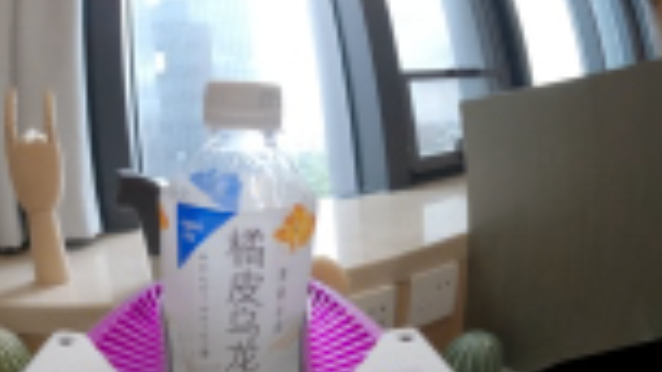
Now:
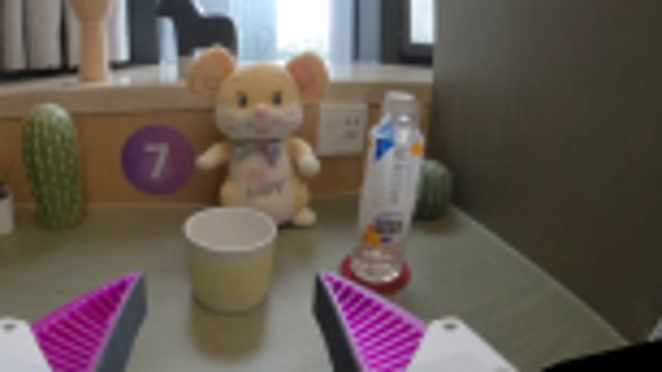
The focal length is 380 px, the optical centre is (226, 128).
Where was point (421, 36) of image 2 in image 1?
[431, 148]
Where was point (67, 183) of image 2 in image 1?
out of view
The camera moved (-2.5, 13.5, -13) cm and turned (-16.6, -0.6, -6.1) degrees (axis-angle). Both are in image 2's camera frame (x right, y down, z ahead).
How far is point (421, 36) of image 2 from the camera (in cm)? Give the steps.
In image 1: (431, 148)
Lens distortion: too large to triangulate
Estimated depth ≈ 117.9 cm
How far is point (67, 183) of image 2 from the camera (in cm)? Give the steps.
In image 1: out of view, so can't triangulate
Estimated depth ≈ 51.5 cm
